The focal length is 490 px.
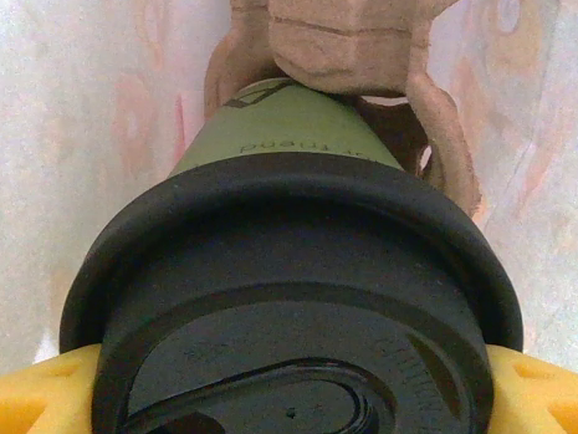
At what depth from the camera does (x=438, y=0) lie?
10.9cm

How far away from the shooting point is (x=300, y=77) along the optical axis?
13.9cm

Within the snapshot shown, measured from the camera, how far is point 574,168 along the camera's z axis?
8.46 inches

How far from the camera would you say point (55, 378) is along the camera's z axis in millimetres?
79

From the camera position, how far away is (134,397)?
0.259 feet

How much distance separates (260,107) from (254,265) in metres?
0.062

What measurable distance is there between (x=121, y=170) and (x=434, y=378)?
0.174 metres

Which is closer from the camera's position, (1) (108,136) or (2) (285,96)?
(2) (285,96)

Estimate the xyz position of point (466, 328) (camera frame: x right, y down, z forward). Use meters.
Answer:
(0.027, 0.017, 0.074)

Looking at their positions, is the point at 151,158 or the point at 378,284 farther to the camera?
the point at 151,158

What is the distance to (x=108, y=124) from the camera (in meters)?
0.203

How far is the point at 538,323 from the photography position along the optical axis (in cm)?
26.6

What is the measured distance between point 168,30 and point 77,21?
34 mm

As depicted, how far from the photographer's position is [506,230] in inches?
9.07

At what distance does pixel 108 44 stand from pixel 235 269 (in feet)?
0.491

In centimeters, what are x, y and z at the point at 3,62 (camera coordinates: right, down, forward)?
(-11.3, -6.1, 18.8)

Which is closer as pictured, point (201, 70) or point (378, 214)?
point (378, 214)

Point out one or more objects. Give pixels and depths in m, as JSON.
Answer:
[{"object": "takeout coffee", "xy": [287, 266], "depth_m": 0.069}]
